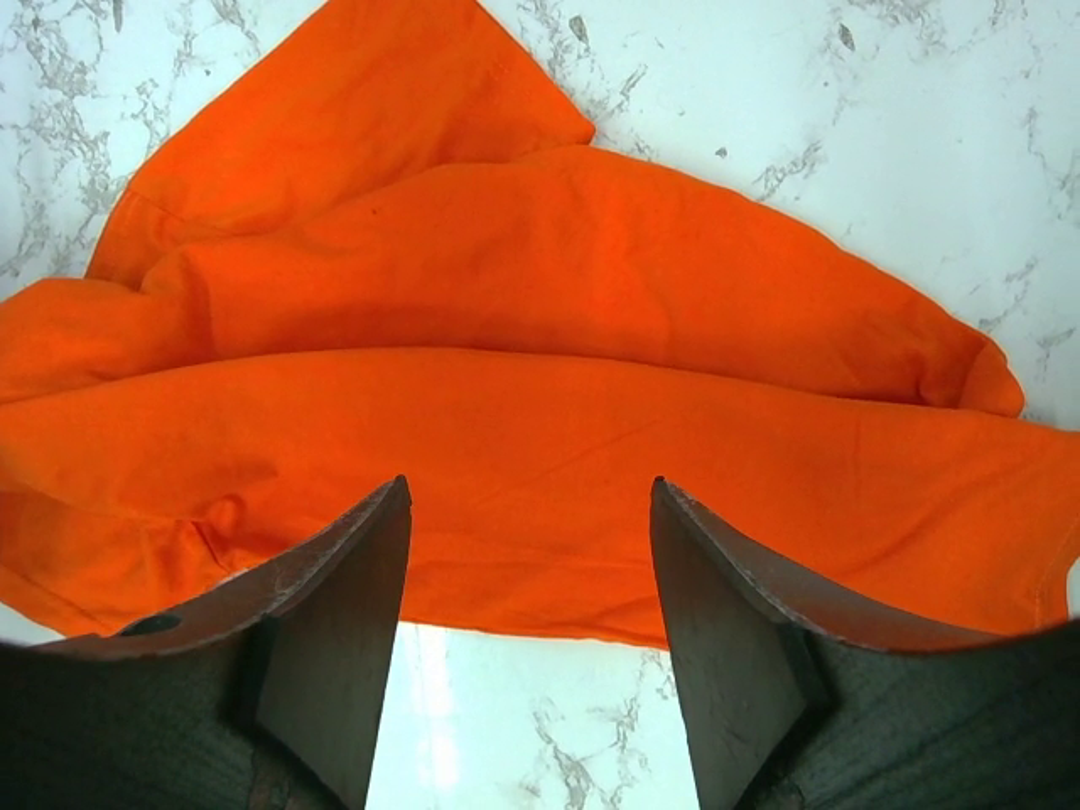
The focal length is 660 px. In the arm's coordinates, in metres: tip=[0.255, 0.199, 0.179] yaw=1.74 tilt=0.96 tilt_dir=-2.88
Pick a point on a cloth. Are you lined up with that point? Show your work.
Cloth: at (380, 270)
Where the gripper would land if it went straight down: (577, 482)
Error right in the image: about -0.090 m
Error up in the image: about 0.101 m
Image right, in the arm's axes = (cos(yaw), sin(yaw)) = (cos(1.74), sin(1.74)) = (-0.168, 0.986)
Image up, in the arm's axes = (-sin(yaw), cos(yaw)) = (-0.986, -0.168)
Move = error right * image right + error up * image up = -0.090 * (-0.168, 0.986) + 0.101 * (-0.986, -0.168) = (-0.084, -0.106) m
Goal = tip + move = (0.255, 0.199) + (-0.084, -0.106) = (0.171, 0.093) m
Length of the move = sqrt((-0.084)^2 + (-0.106)^2) = 0.135 m
Lined up (within 0.02 m)? 0.135 >= 0.02, so no
